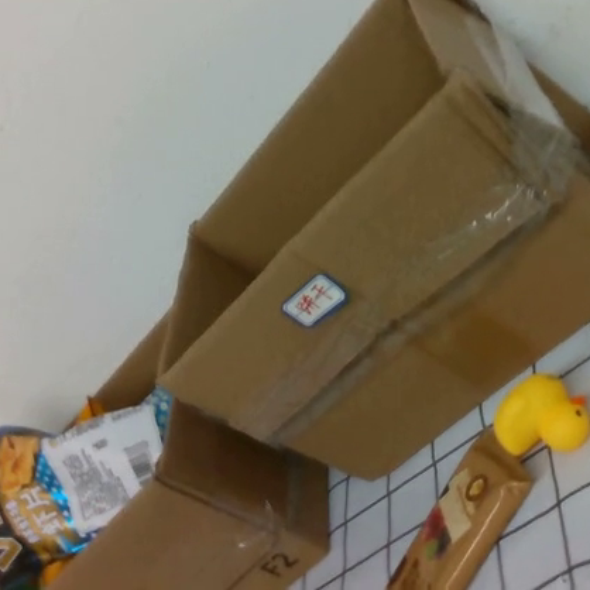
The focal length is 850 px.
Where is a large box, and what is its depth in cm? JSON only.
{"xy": [422, 230], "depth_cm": 48.0}
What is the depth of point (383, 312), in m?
0.512
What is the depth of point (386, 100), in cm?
61.0
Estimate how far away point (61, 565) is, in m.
0.637
